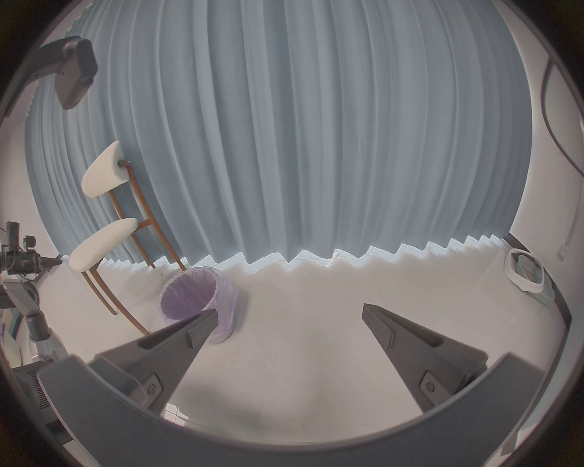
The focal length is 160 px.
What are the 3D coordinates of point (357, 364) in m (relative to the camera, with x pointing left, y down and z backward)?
(-0.224, 0.441, -0.411)

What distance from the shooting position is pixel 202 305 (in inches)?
21.52

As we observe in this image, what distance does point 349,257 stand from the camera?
88.1 centimetres

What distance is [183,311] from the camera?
0.470 meters

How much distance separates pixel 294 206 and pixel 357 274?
47.1 cm

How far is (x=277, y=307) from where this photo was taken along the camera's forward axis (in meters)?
0.650

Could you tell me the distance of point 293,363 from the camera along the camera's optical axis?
0.444m

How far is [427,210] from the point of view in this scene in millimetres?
689

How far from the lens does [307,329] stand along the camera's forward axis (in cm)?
55.0

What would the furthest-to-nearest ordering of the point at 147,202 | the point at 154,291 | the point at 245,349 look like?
the point at 154,291 > the point at 147,202 > the point at 245,349

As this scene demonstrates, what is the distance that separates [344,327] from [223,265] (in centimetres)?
75.5

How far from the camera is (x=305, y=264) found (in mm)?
864

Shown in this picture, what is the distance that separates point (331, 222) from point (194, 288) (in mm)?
639

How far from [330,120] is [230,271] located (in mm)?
884

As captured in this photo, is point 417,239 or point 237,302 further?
point 417,239

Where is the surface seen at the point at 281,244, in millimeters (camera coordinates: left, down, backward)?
(47, 57, -815)

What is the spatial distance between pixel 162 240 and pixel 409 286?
1.306 m

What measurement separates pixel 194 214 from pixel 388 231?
100.9 centimetres

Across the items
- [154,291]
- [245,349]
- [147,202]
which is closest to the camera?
[245,349]

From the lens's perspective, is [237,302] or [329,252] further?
[329,252]

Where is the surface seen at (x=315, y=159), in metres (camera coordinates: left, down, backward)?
(-0.097, -0.293, -0.583)

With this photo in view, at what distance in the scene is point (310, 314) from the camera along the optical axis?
0.607 m

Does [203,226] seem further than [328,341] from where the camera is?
Yes
